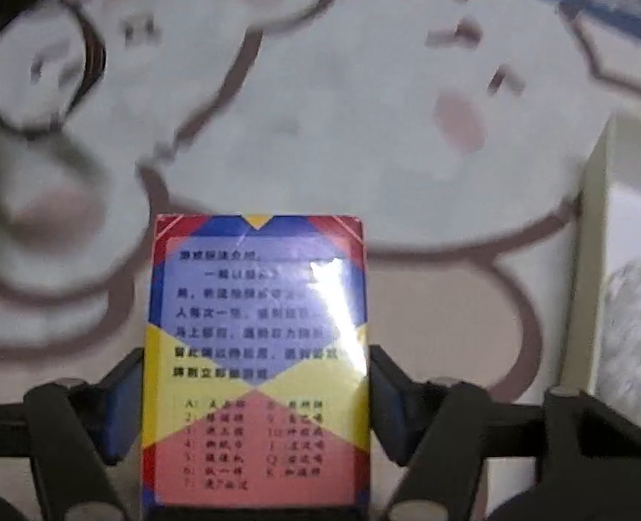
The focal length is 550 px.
Which is the far one, the spot at (134, 300) or the spot at (99, 481)?
the spot at (134, 300)

Of the two, the spot at (622, 435) and the spot at (266, 111), which is closest to the camera?
the spot at (622, 435)

In this picture, how far from the camera is the spot at (330, 10)?
approximately 13.6 inches

Say the depth of the spot at (372, 7).
approximately 13.6 inches

